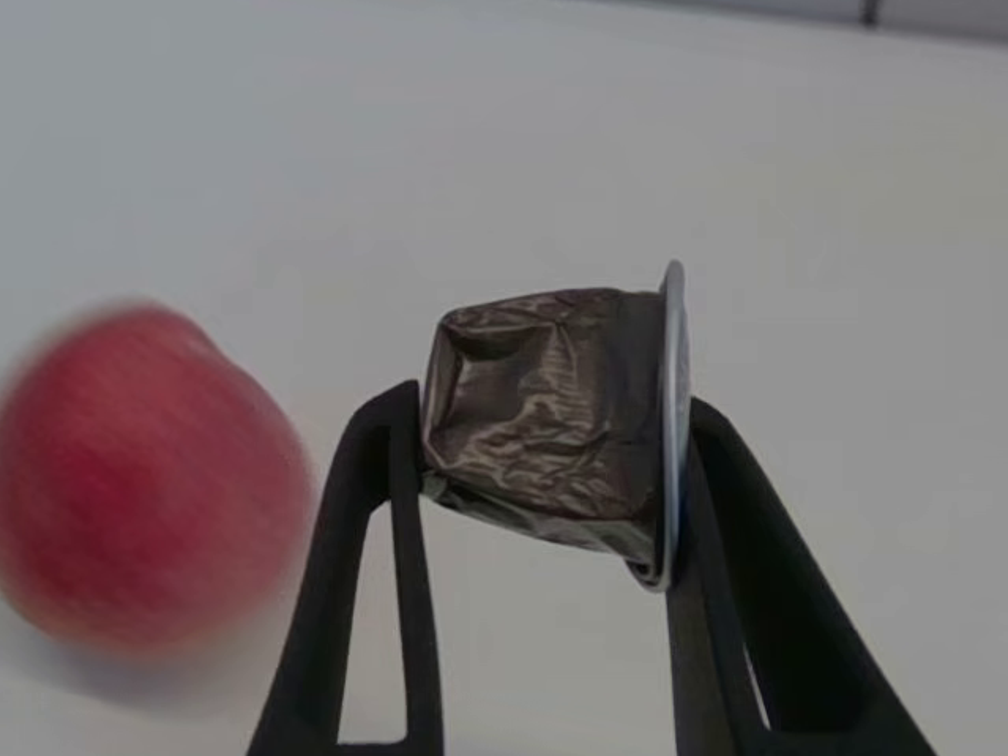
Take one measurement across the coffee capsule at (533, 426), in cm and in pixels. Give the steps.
Actual span ≈ 2.9 cm
Edge pixels: (421, 426), (688, 426)
Span in pixels = 688 - 421 = 267 px
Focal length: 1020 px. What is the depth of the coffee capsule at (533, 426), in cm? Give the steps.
Distance from the camera = focal length × actual span / span in pixels = 1020 × 2.9 / 267 = 11.1 cm
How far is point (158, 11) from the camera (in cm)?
38.9
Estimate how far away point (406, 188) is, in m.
0.328
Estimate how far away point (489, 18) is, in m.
0.373
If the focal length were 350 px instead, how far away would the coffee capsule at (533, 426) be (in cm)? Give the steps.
Distance from the camera = focal length × actual span / span in pixels = 350 × 2.9 / 267 = 3.8 cm
